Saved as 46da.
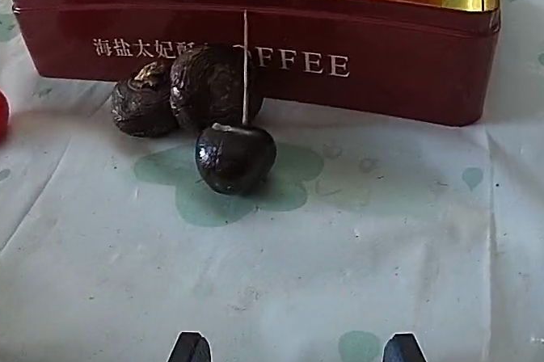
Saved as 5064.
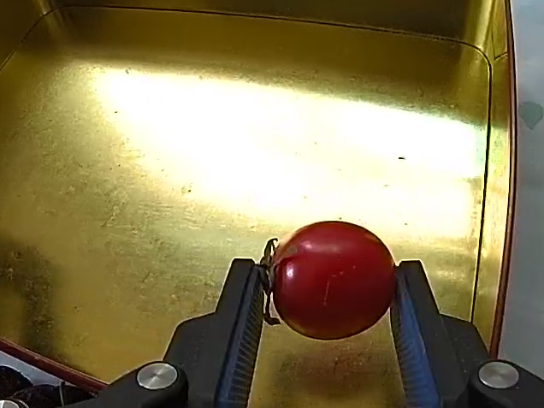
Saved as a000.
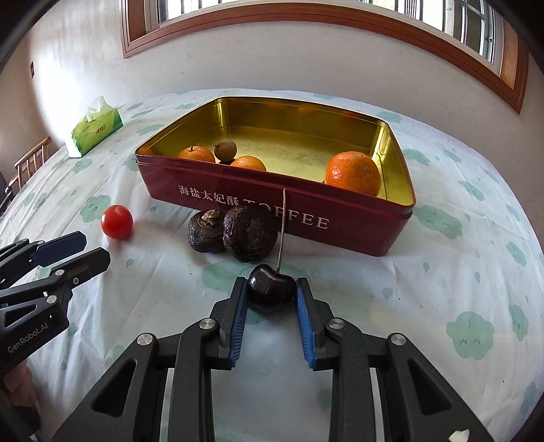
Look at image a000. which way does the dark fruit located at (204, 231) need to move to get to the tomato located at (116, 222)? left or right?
left
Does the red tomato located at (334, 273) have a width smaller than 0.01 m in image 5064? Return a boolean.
False
